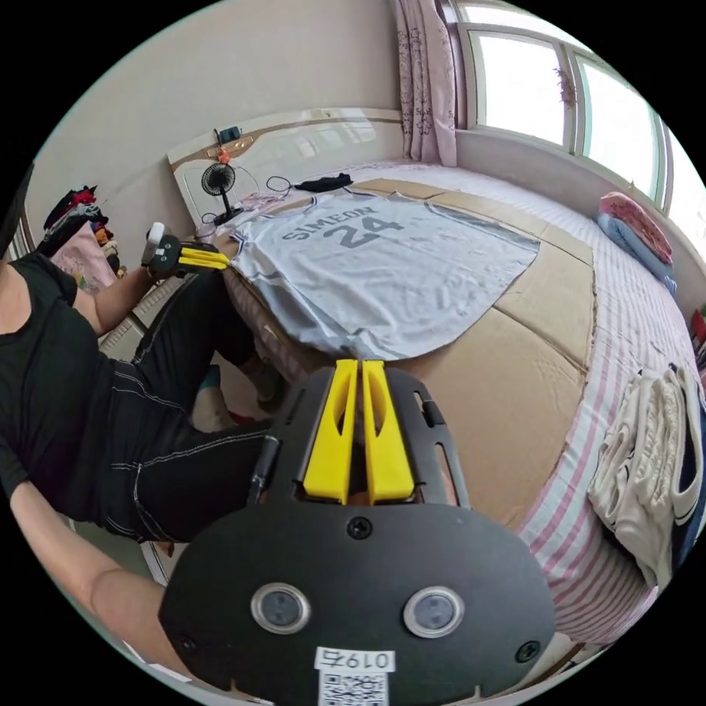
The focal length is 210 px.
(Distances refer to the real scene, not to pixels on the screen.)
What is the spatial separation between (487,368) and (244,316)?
0.621 metres

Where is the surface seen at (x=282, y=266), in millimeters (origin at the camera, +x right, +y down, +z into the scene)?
(-188, -232, 531)

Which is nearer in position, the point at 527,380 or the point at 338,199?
the point at 527,380

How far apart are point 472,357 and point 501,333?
8.2 centimetres

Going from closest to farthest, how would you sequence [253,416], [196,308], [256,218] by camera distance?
[196,308] → [256,218] → [253,416]

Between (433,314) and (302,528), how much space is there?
357 mm

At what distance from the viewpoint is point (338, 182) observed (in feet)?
3.811

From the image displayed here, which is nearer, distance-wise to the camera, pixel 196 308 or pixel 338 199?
pixel 196 308

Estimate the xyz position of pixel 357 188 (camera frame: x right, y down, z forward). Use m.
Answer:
(0.020, -0.952, 1.045)

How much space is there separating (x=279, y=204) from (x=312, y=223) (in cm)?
63.5

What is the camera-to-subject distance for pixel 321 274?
0.474 m

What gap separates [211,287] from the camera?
0.673 metres

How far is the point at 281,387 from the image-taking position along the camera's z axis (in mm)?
1126

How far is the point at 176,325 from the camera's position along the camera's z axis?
0.533m

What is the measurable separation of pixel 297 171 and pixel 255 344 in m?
1.541

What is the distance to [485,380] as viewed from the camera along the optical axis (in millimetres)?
267

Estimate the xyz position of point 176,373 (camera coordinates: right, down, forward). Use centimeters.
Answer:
(-52.3, 5.4, 51.0)

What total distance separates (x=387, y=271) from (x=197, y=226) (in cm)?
158.1

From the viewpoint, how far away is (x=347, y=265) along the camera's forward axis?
482 mm

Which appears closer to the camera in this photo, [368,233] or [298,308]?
[298,308]

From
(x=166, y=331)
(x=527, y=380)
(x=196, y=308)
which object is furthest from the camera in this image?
(x=196, y=308)

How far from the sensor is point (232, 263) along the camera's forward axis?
1.835ft

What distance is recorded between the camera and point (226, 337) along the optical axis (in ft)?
2.595
